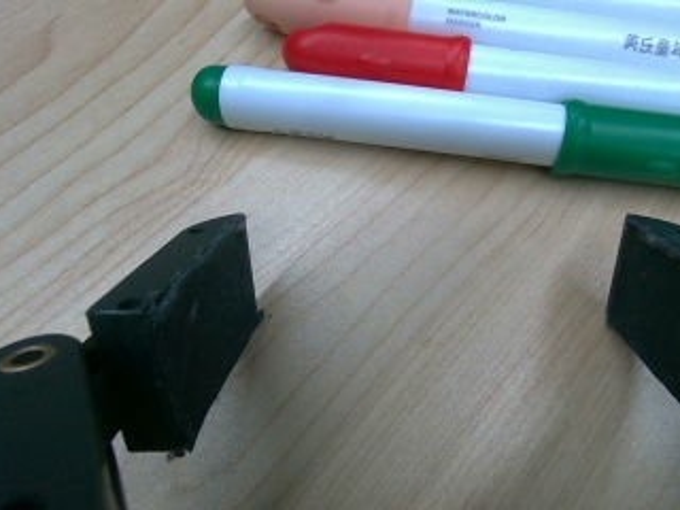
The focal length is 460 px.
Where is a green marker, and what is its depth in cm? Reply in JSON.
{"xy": [664, 149], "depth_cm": 10.2}
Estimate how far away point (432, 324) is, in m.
0.100
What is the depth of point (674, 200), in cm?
11.3
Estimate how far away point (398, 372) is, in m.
0.095
